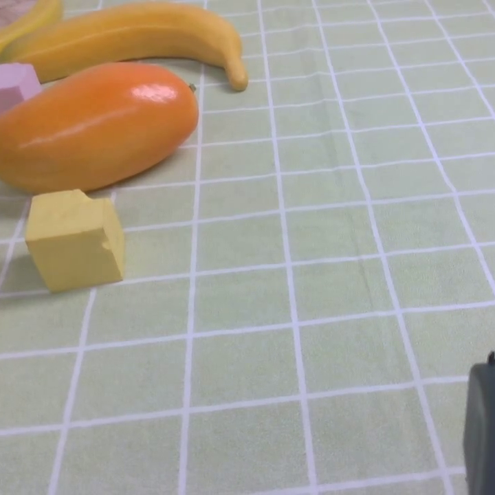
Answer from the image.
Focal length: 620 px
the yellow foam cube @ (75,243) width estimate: 0.045 m
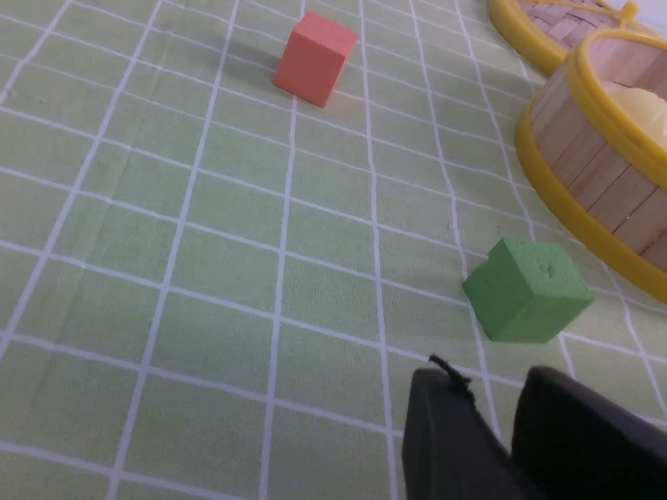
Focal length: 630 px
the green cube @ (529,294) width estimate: 0.051 m
